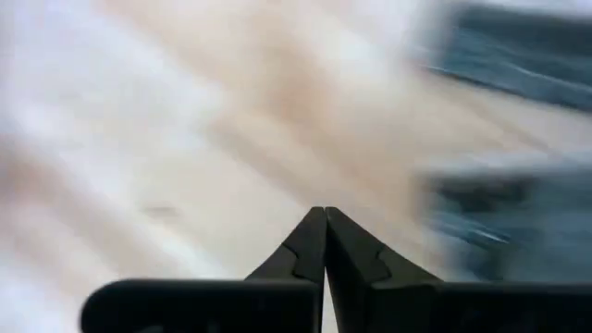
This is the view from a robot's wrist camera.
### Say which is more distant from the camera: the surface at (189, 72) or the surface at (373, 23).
Looking at the surface at (189, 72) and the surface at (373, 23), the one further back is the surface at (189, 72).

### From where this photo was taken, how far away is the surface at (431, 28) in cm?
The distance from the camera to the surface at (431, 28) is 11.4 centimetres.

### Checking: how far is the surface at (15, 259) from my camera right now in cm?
The surface at (15, 259) lies at roughly 20.4 centimetres from the camera.

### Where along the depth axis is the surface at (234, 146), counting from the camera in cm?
The surface at (234, 146) lies at roughly 14.6 centimetres from the camera.

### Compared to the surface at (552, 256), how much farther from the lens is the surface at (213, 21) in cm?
Seen from the camera, the surface at (213, 21) lies further off than the surface at (552, 256) by about 2.5 centimetres.

